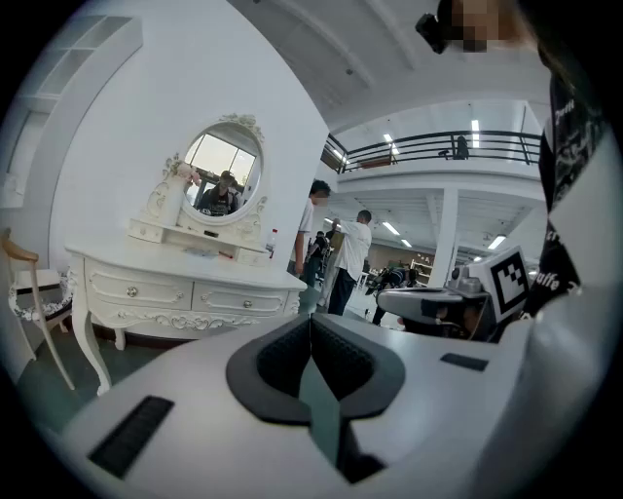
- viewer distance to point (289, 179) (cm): 99
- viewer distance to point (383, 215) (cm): 414
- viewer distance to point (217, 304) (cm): 46
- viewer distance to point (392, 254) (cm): 458
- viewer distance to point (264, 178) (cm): 85
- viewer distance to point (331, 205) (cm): 444
